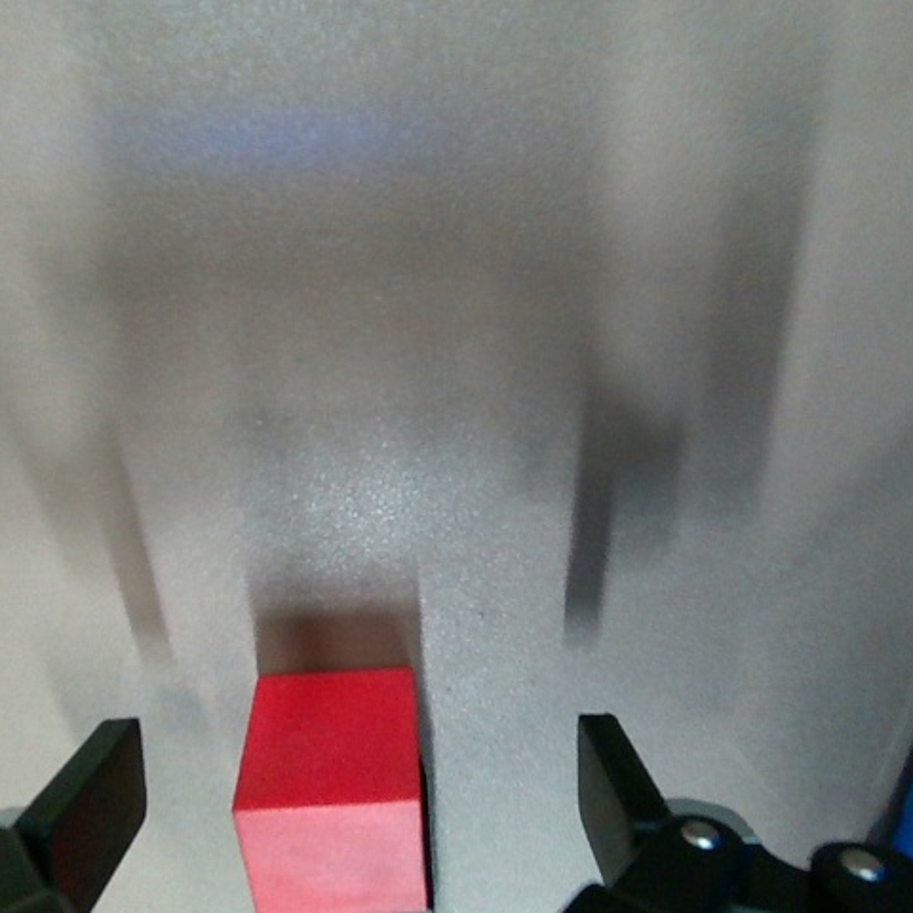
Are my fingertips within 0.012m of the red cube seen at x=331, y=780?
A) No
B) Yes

A)

